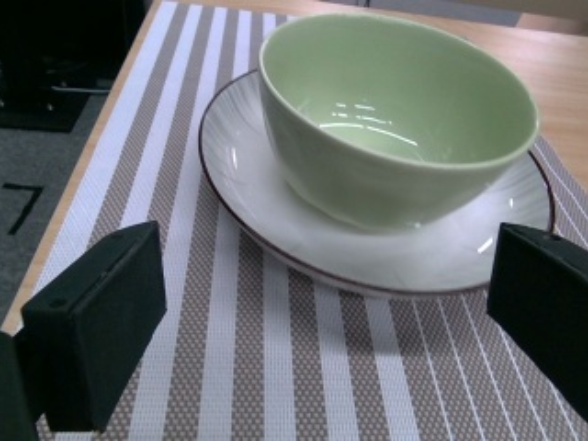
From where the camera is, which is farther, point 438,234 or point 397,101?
point 397,101

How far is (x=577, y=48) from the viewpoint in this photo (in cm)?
43.3

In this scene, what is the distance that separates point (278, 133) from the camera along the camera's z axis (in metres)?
0.159

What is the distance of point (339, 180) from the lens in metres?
0.152

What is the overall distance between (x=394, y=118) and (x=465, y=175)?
10.5 centimetres

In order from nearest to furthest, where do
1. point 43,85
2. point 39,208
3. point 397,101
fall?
point 397,101 < point 39,208 < point 43,85

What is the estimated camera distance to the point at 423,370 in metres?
0.161

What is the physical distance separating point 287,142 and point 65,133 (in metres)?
1.248

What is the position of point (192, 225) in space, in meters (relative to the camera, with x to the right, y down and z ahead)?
(-0.050, 0.002, 0.194)

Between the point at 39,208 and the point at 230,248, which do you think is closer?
the point at 230,248

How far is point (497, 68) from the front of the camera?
19.2cm

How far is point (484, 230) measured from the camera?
207 mm

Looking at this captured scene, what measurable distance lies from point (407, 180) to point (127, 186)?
0.141 meters

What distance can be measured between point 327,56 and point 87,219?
0.486 feet

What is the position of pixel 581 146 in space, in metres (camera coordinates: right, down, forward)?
(0.215, -0.056, 0.297)

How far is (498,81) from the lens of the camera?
0.628 feet

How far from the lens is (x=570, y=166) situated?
0.276 metres

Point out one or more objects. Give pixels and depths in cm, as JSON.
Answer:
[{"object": "pale green bowl", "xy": [394, 120], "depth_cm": 23.3}, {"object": "striped placemat", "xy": [271, 368], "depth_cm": 15.3}, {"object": "white plate", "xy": [418, 252], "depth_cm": 19.6}]
